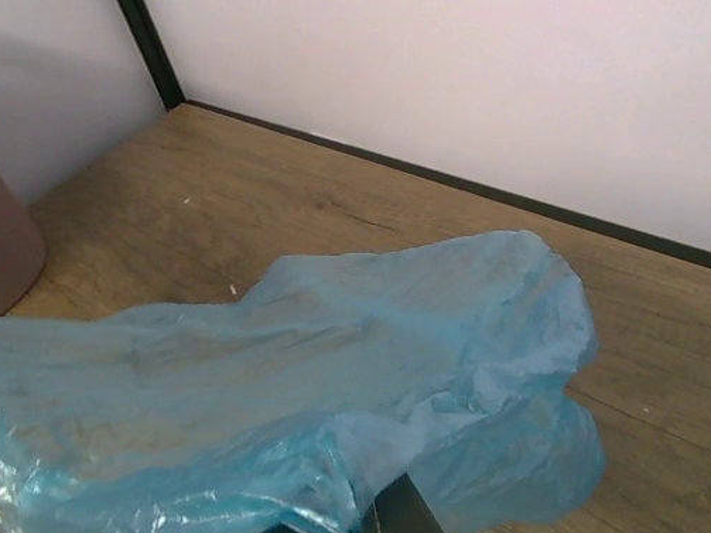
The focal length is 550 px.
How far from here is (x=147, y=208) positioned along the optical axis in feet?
2.243

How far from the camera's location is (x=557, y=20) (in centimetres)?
45.7

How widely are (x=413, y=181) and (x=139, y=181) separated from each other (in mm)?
370

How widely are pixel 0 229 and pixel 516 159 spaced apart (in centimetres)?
54.8

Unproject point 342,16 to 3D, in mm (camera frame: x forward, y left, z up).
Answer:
(593, 14, 269)

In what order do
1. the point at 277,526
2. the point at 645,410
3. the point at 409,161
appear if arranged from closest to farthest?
the point at 277,526, the point at 645,410, the point at 409,161

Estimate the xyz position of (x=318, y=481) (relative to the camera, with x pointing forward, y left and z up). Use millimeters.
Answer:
(74, 5, -29)

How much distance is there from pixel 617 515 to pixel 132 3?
0.866 meters

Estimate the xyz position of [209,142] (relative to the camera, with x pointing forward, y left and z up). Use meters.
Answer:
(0.770, 0.205, 0.175)

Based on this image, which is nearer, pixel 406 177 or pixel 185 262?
pixel 185 262

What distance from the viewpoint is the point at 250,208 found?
647 millimetres

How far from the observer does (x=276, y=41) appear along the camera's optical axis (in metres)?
0.687

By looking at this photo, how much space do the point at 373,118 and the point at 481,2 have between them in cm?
20.9

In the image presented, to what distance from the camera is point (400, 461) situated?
0.260 feet

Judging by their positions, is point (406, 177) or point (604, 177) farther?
point (406, 177)

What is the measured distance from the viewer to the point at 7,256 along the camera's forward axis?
22.76 inches

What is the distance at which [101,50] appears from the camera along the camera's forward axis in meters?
0.813

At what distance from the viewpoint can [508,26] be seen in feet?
1.599

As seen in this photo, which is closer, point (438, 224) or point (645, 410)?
point (645, 410)

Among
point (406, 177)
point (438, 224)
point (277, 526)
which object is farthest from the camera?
point (406, 177)

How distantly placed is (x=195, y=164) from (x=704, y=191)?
1.906 ft

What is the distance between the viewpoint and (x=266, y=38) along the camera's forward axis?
694 mm

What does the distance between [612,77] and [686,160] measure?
9.5 cm
